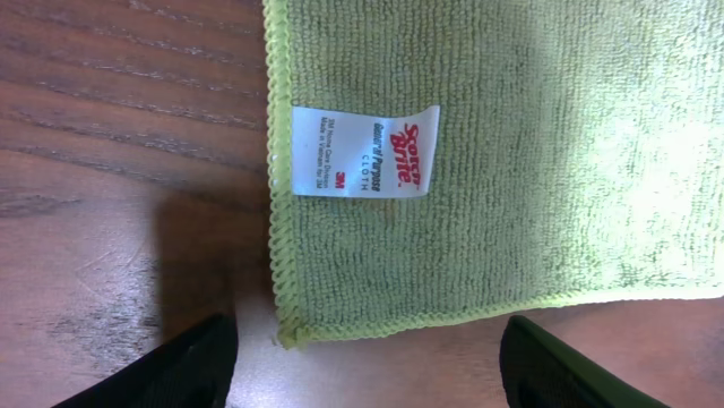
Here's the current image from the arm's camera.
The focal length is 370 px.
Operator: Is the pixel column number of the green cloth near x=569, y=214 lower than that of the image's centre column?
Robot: no
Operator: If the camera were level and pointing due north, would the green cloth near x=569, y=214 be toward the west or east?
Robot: east
